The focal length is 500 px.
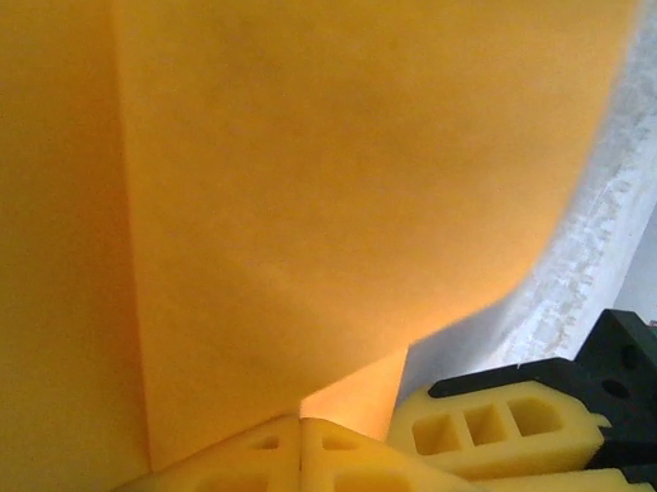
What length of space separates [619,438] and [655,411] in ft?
0.060

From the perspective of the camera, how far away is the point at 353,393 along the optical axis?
0.352ft

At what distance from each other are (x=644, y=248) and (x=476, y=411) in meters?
0.546

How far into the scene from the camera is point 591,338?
14.7 cm

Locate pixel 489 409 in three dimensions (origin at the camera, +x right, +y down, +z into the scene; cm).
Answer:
(3.9, 4.0, 12.4)

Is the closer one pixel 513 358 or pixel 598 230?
pixel 513 358

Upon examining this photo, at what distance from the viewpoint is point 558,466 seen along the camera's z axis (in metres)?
0.111

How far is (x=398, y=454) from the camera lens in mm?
76

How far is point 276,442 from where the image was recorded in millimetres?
80

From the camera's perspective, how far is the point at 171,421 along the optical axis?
0.232ft

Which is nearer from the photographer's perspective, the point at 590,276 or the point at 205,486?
the point at 205,486

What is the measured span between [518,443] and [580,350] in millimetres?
52

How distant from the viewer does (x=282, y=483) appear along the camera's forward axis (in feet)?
0.218

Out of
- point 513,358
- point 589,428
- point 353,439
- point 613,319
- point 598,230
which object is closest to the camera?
point 353,439

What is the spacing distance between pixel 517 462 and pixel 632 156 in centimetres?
25.6

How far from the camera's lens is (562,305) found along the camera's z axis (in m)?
0.288

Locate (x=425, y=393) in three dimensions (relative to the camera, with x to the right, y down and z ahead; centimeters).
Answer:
(2.6, 3.9, 13.2)

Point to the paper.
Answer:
[342, 182]
